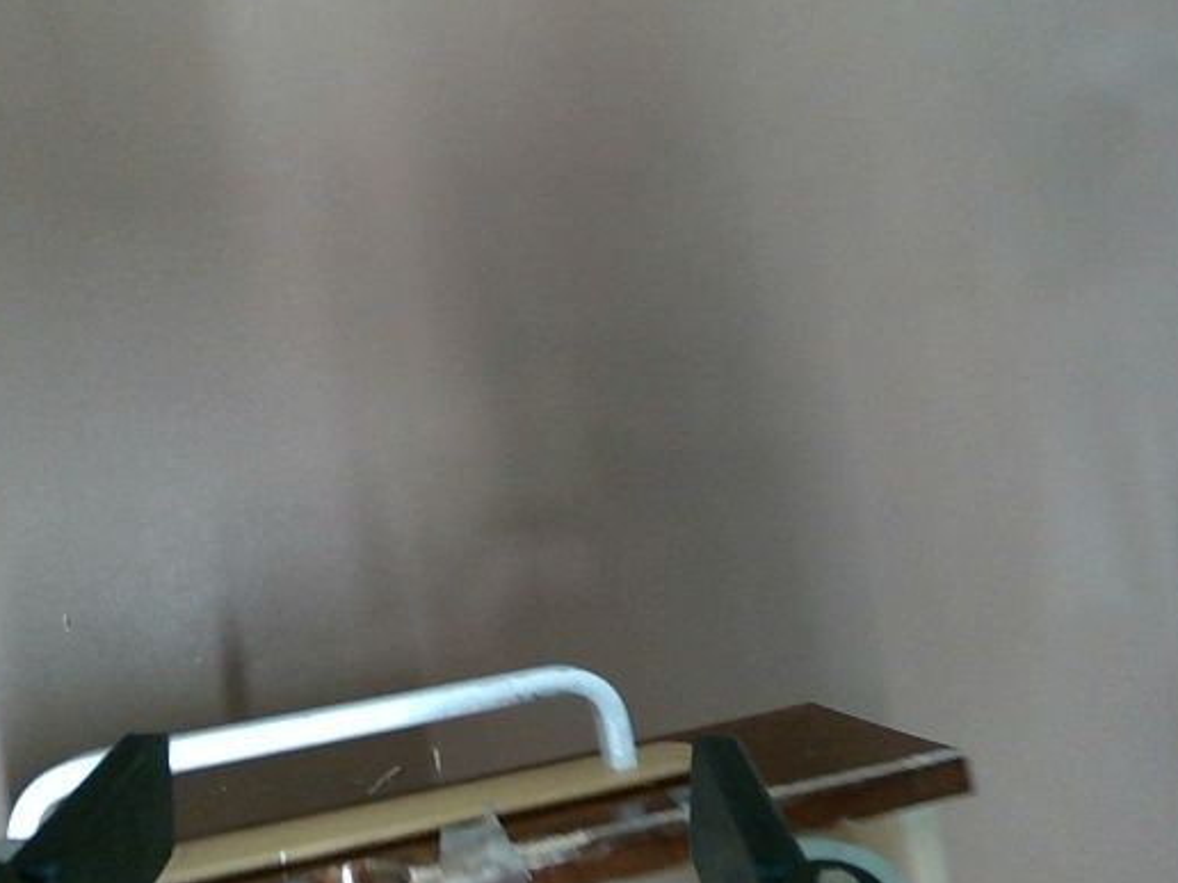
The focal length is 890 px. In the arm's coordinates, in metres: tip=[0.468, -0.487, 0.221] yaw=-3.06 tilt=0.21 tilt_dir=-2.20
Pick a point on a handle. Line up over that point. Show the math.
Handle: pixel (418, 703)
Where the gripper would land: (395, 603)
Gap right in the image ~ 0.006 m
Gap up in the image ~ -0.029 m
Image right, in the arm's axes = (cos(yaw), sin(yaw)) = (cos(-3.06), sin(-3.06)) = (-0.997, -0.082)
Image up, in the arm's axes = (-sin(yaw), cos(yaw)) = (0.082, -0.997)
Move = gap right * image right + gap up * image up = 0.006 * (-0.997, -0.082) + (-0.029) * (0.082, -0.997) = (-0.008, 0.028) m
New position = tip + move = (0.468, -0.487) + (-0.008, 0.028) = (0.460, -0.459) m
Length of the move = sqrt((-0.008)**2 + 0.028**2) = 0.029 m
Lined up before moving (within 0.02 m)? 0.029 >= 0.02, so no
